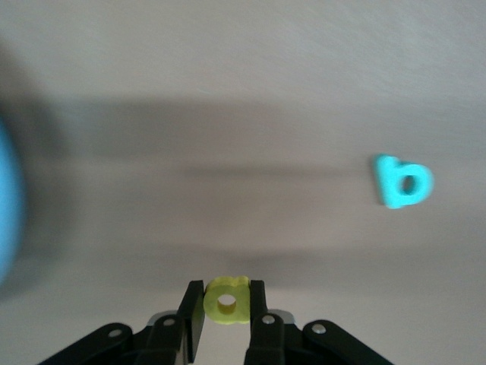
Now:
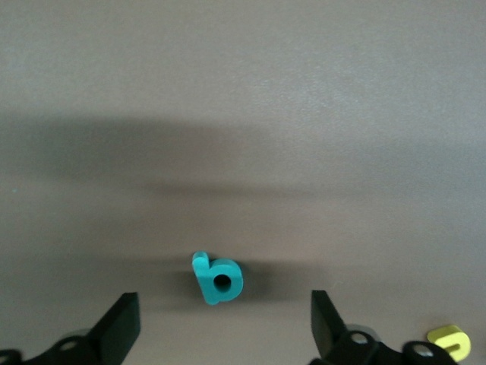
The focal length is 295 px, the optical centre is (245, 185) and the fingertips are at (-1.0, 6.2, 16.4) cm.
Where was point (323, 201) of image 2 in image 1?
out of view
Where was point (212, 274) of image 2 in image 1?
[402, 175]
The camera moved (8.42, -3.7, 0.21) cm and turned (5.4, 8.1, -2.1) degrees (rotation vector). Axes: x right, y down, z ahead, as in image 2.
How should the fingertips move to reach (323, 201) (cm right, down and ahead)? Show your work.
Same point in image 1: out of view, so can't triangulate
Depth by eye ≈ 17.0 cm
Right of the camera = (x - centre x) · depth / focal length = (323 - 245) · 17.0 / 295 = 4.5 cm
Down from the camera = (y - centre y) · depth / focal length = (201 - 185) · 17.0 / 295 = 0.9 cm
Offset = (right, down, depth) - fingertips = (4.5, 0.9, 17.0) - (-1.0, 6.2, 16.4) = (5.5, -5.3, 0.6) cm
Would closing now pinch that exact spot? no
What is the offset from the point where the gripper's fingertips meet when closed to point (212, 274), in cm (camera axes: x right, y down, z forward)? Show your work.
Same point in image 1: (402, 175)
Lens distortion: small
Corrected for the turn = (402, 175) rotated by (-5.4, -8.1, 2.1) degrees = (352, 207)
Disparity in x = 352 - 212 = 140 px
Pixels from centre = 352 - 245 = 107 px
Depth = (focal length · move right - pixels from centre · move ahead) / disparity = (295 · 8.42 - 107 · 0.21) / 140 = (2483.9 - 22.47) / 140 = 2461.43 / 140 = 17.6 cm
Right of the camera = (x - centre x) · depth / focal length = (212 - 245) · 17.6 / 295 = -2.0 cm
Down from the camera = (y - centre y) · depth / focal length = (274 - 185) · 17.6 / 295 = 5.3 cm
Offset = (right, down, depth) - fingertips = (-2.0, 5.3, 17.6) - (-1.0, 6.2, 16.4) = (-1.0, -0.9, 1.2) cm
Would closing now pinch that exact spot? maybe
